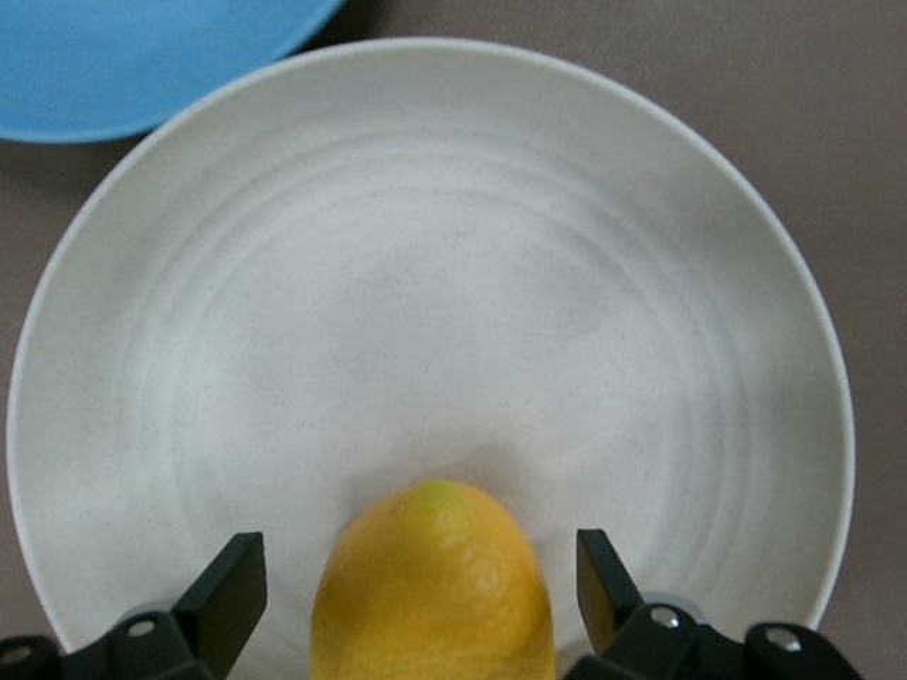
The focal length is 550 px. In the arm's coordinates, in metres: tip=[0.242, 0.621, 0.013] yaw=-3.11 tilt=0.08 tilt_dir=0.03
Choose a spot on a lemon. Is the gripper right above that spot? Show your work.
Lemon: at (432, 590)
Spot straight below the gripper: (420, 541)
Gap right in the picture ≈ 0.007 m
Gap up in the picture ≈ 0.008 m (measured parallel to the ground, though from here the point appears below the landing spot)
Picture right, in the arm's axes = (cos(yaw), sin(yaw)) = (cos(-3.11), sin(-3.11)) = (-1.000, -0.032)
Picture up, in the arm's axes = (-sin(yaw), cos(yaw)) = (0.032, -1.000)
Move = gap right × picture right + gap up × picture up = 0.007 × (-1.000, -0.032) + 0.008 × (0.032, -1.000) = (-0.007, -0.008) m
Goal = tip + move = (0.242, 0.621) + (-0.007, -0.008) = (0.235, 0.613) m
Distance to move = √((-0.007)² + (-0.008)²) = 0.011 m
Lined up (within 0.02 m)? 0.011 < 0.02, so yes
